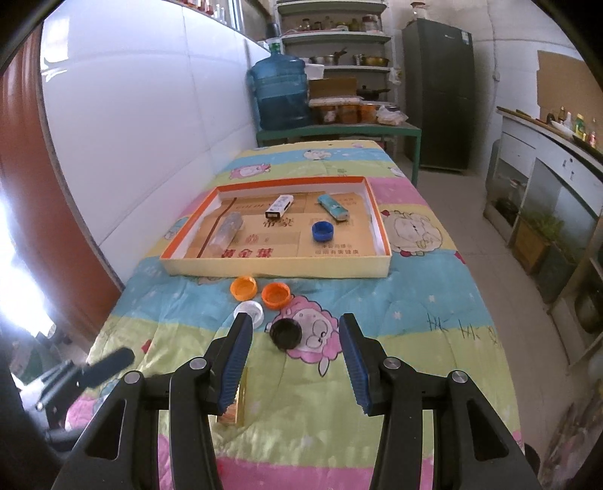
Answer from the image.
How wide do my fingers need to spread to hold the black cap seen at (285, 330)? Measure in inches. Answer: My estimate is 1.2 inches.
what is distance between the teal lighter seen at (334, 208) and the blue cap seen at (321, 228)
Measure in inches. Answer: Roughly 2.0 inches.
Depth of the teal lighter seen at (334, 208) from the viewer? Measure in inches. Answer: Roughly 14.0 inches.
